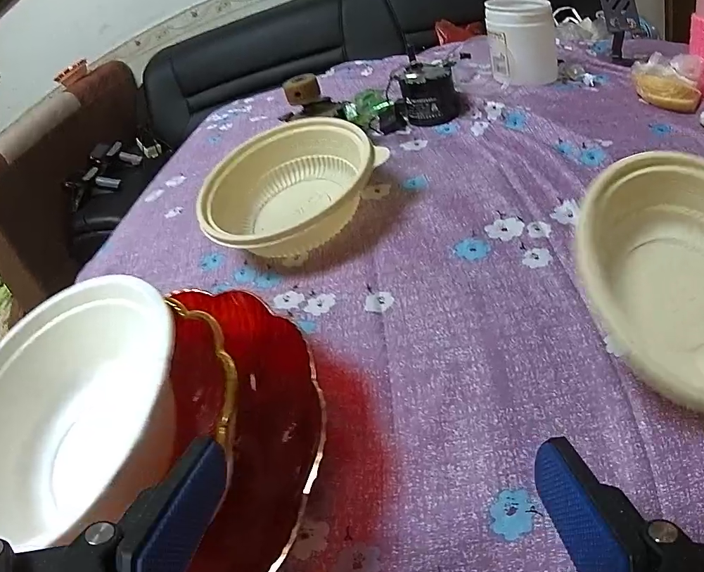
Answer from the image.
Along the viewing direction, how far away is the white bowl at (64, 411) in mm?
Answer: 197 mm
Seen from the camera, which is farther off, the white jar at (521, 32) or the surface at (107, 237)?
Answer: the surface at (107, 237)
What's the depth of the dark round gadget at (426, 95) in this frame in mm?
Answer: 411 mm
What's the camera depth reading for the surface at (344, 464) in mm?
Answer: 197 mm
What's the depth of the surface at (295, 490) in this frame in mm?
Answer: 146 mm
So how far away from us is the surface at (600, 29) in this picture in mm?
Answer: 895 mm
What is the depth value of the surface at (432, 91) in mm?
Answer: 408 mm
